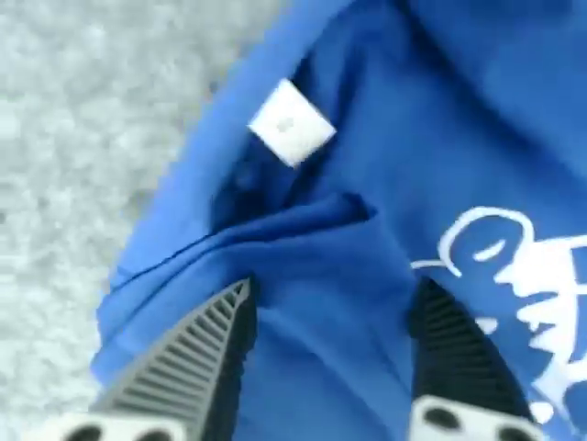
| sensor-to-white tag at (x=292, y=124) distance | 12 cm |
| camera range to the blue shirt at (x=312, y=249) | 13 cm |
| deeper object, the spot at (x=48, y=136) vs the spot at (x=449, y=344) | the spot at (x=48, y=136) |
| spatial distance the blue shirt at (x=312, y=249) to the white tag at (x=292, y=124) | 4 cm |
| point-to-point distance the spot at (x=323, y=276)–the spot at (x=450, y=58) | 7 cm |
| the spot at (x=323, y=276) depth | 13 cm |
| the spot at (x=450, y=58) z-depth | 11 cm |
| point-to-point distance the spot at (x=20, y=71)–the spot at (x=48, y=136) | 2 cm |
